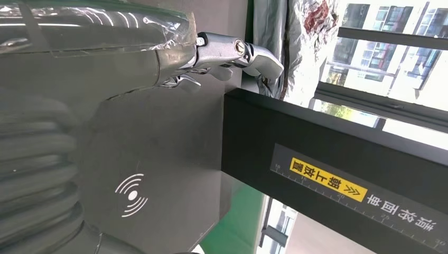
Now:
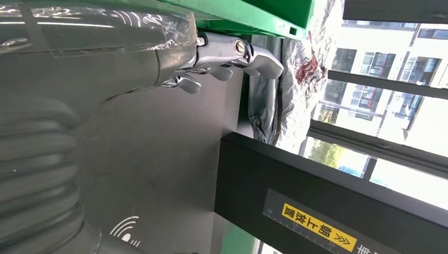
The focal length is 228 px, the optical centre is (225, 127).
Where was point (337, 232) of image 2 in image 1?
[347, 183]
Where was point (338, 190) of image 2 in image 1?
[350, 140]
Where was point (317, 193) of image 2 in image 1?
[327, 145]
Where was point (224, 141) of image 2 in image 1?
[228, 97]
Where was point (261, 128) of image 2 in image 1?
[267, 84]
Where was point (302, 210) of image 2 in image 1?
[311, 163]
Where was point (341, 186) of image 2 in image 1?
[352, 136]
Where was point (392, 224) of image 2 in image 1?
[406, 172]
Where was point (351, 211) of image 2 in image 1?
[362, 161]
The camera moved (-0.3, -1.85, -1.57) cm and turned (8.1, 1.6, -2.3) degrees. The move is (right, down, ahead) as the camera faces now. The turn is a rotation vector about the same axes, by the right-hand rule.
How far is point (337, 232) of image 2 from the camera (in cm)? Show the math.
Match in image 1: (347, 183)
Lens distortion: small
Without the rotation = (347, 183) rotated by (-8.1, -1.6, 2.3) degrees = (341, 223)
Shift in y = 223 - 232 = -9 px, too small to triangulate
Estimated depth ≈ 29.0 cm
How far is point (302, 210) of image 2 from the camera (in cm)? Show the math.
Match in image 1: (311, 163)
Lens distortion: small
Without the rotation = (311, 163) rotated by (-8.1, -1.6, 2.3) degrees = (304, 200)
Shift in y = 200 - 210 = -10 px
Pixels from centre = 200 - 127 = 73 px
Depth = (focal length × move down - pixels from centre × move ahead) / shift = (228 × (-1.85) - 73 × (-1.57)) / (-10) = (-421.8 - (-114.61)) / (-10) = -307.19 / (-10) = 30.7 cm
